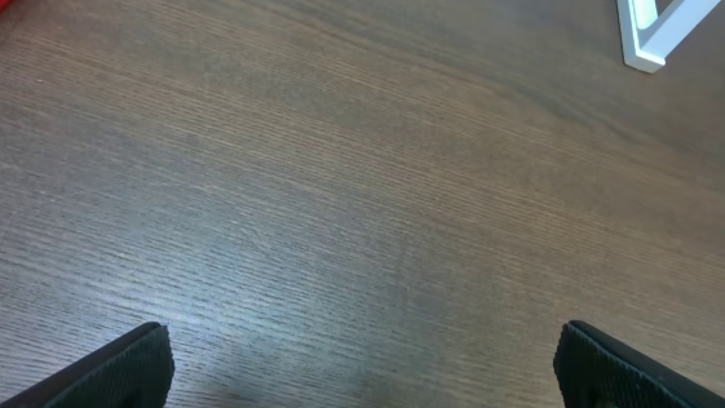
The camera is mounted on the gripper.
[INFO] larger camera distance the point at (330, 93) or the point at (9, 350): the point at (330, 93)
[INFO] viewer distance to the point at (388, 287): 20.5 centimeters
[INFO] the point at (494, 264) camera distance: 22.3 centimeters
